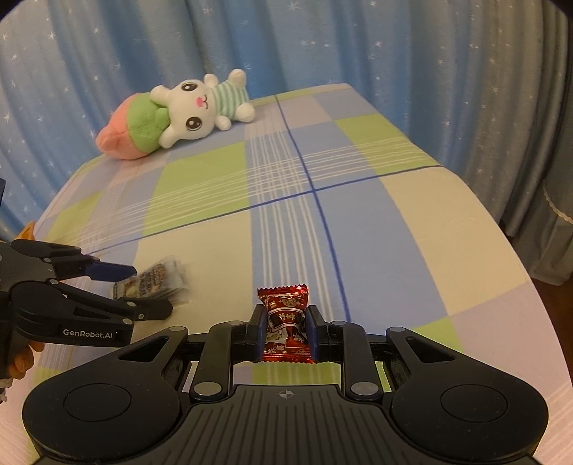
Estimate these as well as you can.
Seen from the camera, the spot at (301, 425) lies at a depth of 4.6 centimetres.
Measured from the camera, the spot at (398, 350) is 7.4 centimetres away.
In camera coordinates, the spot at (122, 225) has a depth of 33.2 centimetres.
